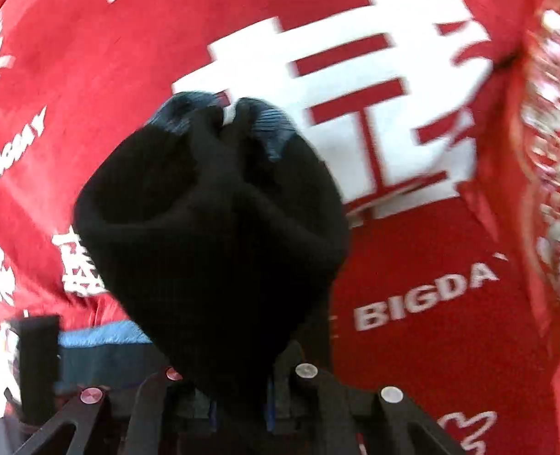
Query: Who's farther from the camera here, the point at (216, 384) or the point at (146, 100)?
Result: the point at (146, 100)
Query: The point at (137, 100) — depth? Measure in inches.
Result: ~10.9 inches
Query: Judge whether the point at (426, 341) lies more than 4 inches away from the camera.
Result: yes
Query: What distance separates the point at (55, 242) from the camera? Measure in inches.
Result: ~13.8 inches
